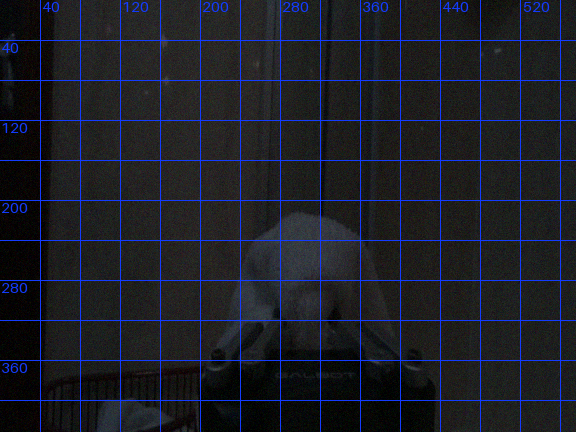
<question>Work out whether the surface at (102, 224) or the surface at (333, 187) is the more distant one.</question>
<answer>surface at (333, 187)</answer>
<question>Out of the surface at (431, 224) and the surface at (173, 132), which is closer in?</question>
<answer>surface at (173, 132)</answer>
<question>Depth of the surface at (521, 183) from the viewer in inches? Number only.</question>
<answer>37.6</answer>
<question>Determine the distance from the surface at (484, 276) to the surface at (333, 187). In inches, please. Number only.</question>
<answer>25.2</answer>
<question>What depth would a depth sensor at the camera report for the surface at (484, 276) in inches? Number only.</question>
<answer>41.7</answer>
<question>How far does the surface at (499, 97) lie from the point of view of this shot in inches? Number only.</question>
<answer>41.1</answer>
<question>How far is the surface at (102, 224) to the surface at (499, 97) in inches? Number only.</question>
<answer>51.4</answer>
